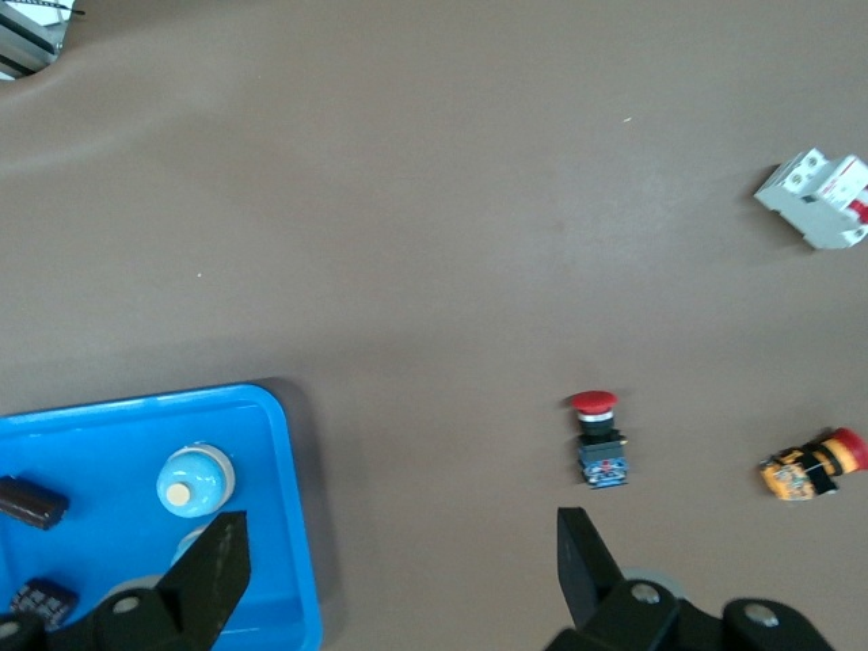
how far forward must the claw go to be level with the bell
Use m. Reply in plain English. Projected onto the approach axis, the distance from the fingertips to the bell comes to 0.280 metres.
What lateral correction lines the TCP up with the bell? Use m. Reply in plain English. The side offset from the fingertips to the bell works out to 0.197 metres left.
